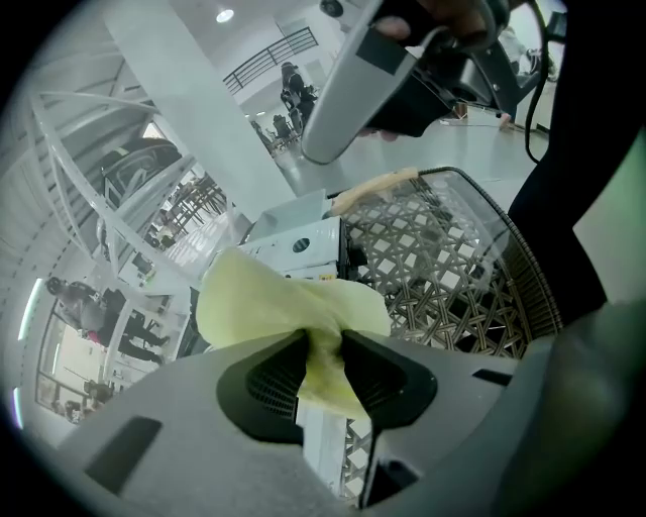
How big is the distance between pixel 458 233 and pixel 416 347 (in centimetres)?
23.2

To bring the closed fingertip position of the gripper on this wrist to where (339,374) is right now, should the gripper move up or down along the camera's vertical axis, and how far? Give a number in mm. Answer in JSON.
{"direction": "down", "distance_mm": 29}

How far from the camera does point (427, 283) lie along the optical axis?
182mm

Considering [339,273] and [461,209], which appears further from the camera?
[461,209]

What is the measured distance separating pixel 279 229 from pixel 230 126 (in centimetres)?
57.3

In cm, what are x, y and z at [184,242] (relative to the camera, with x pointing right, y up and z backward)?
(-119.7, 11.6, -104.8)

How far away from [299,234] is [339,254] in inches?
2.72

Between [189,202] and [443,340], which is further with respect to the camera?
[189,202]

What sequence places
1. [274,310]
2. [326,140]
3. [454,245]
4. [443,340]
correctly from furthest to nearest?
[454,245]
[443,340]
[274,310]
[326,140]

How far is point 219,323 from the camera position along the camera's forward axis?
89mm

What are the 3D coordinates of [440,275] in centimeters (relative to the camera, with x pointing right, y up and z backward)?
(16.3, -2.6, -17.9)

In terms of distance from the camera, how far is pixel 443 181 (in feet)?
0.85

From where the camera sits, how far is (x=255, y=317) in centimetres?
9.4

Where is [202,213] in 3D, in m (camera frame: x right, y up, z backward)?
(-2.626, 0.933, -2.757)

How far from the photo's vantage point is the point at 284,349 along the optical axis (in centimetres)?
7.1

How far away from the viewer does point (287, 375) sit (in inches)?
2.71

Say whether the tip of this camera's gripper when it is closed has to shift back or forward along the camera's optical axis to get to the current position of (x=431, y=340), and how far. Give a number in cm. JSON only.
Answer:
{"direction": "forward", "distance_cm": 3.1}

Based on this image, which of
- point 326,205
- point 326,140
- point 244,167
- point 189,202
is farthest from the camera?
point 189,202

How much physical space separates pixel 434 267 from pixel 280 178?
0.84 m

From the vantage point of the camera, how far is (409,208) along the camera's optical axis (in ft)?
0.88

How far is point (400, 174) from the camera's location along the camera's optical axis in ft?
0.72

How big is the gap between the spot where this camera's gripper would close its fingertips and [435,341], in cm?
13.4

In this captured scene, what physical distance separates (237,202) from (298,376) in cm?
83.8

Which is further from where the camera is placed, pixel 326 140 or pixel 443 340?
pixel 443 340

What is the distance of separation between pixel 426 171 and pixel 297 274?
385mm

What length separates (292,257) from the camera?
0.564 ft

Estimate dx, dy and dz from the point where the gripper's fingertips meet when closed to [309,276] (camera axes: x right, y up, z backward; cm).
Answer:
(-2.1, 3.4, -3.6)
